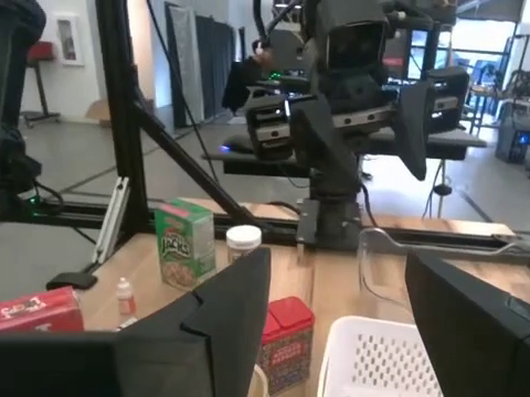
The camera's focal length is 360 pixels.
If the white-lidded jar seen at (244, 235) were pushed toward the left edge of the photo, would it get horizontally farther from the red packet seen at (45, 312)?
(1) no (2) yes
(1)
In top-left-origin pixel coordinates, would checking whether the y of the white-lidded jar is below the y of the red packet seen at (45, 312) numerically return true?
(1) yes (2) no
(1)
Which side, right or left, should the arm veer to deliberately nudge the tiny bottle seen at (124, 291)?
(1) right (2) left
(2)
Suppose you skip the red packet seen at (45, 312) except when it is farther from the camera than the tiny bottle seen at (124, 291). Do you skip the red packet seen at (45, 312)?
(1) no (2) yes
(2)
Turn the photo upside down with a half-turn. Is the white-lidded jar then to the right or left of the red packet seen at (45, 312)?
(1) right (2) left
(2)
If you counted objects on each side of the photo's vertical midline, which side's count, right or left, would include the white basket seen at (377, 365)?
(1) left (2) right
(2)
